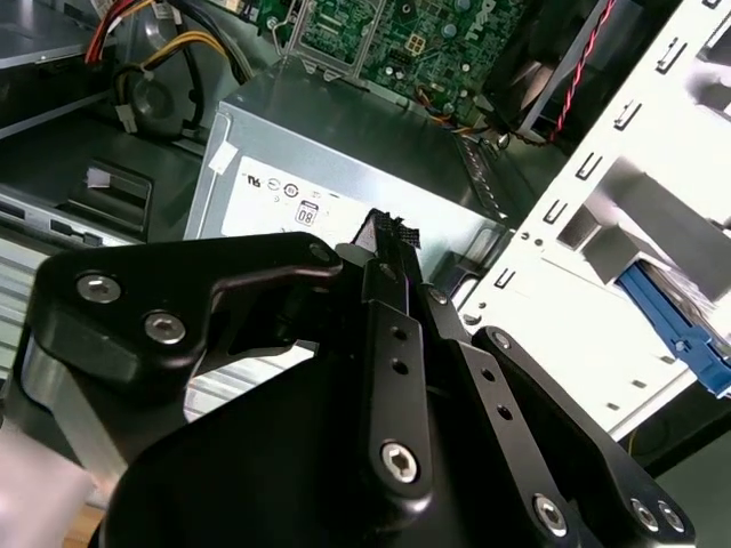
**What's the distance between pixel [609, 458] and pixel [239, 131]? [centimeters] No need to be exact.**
Around 17 centimeters, point to point.

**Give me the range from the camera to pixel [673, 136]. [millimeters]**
About 331 millimeters from the camera.

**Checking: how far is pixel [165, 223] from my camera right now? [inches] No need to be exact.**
Depth: 10 inches.

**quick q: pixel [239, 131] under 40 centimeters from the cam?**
yes

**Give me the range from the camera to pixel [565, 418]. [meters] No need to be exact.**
Pixel [565, 418] sits about 0.10 meters away.

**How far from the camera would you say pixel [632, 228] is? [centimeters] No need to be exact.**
Estimated at 37 centimeters.

